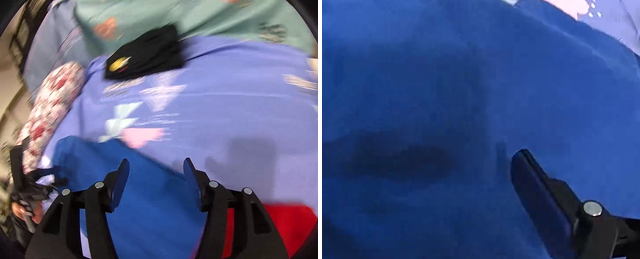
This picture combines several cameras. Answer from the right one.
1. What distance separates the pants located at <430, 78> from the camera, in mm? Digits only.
127
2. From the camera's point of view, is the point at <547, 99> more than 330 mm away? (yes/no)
no
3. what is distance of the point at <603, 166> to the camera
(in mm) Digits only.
165
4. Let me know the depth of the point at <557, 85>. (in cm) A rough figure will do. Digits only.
16
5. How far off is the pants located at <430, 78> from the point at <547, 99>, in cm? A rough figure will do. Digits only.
7
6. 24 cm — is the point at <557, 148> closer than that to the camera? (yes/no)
yes
